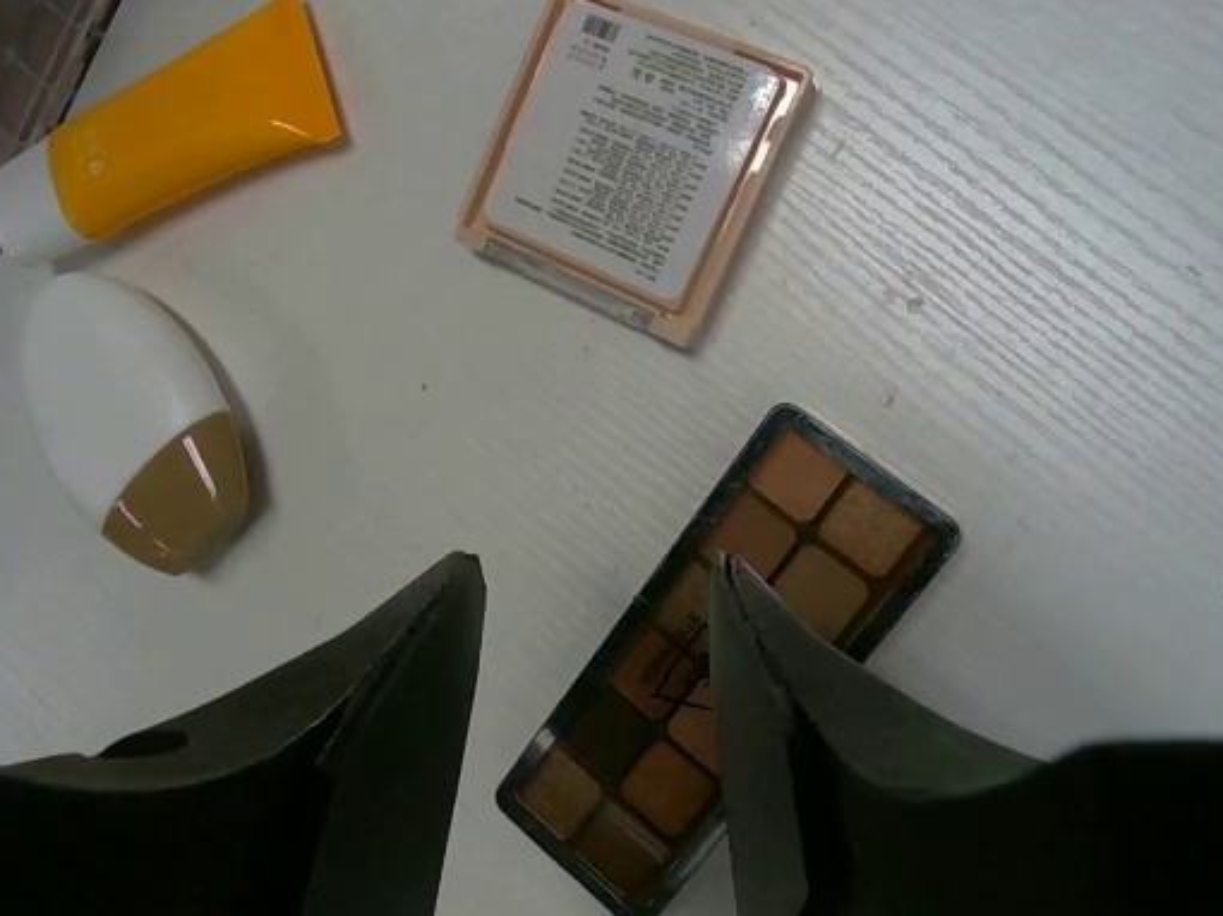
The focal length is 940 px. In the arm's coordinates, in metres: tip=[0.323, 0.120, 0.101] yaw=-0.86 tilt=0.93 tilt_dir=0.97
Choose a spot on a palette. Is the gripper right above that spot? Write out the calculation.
Palette: at (615, 782)
Spot straight below the gripper: (717, 542)
Gap right in the picture ≈ -0.026 m
Gap up in the picture ≈ -0.062 m
Picture right, in the arm's axes = (cos(yaw), sin(yaw)) = (cos(-0.86), sin(-0.86)) = (0.652, -0.758)
Picture up, in the arm's axes = (-sin(yaw), cos(yaw)) = (0.758, 0.652)
Move = gap right × picture right + gap up × picture up = -0.026 × (0.652, -0.758) + (-0.062) × (0.758, 0.652) = (-0.064, -0.021) m
New position = tip + move = (0.323, 0.120) + (-0.064, -0.021) = (0.259, 0.099) m
Distance to move = √((-0.064)² + (-0.021)²) = 0.067 m
Lined up (within 0.02 m)? 0.067 ≥ 0.02, so no
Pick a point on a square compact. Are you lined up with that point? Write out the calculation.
Square compact: at (646, 123)
Spot straight below the gripper: (717, 542)
Gap right in the picture ≈ -0.015 m
Gap up in the picture ≈ 0.100 m
Picture right, in the arm's axes = (cos(yaw), sin(yaw)) = (cos(-0.86), sin(-0.86)) = (0.652, -0.758)
Picture up, in the arm's axes = (-sin(yaw), cos(yaw)) = (0.758, 0.652)
Move = gap right × picture right + gap up × picture up = -0.015 × (0.652, -0.758) + 0.100 × (0.758, 0.652) = (0.066, 0.077) m
New position = tip + move = (0.323, 0.120) + (0.066, 0.077) = (0.389, 0.197) m
Distance to move = √(0.066² + 0.077²) = 0.101 m
Lined up (within 0.02 m)? 0.101 ≥ 0.02, so no
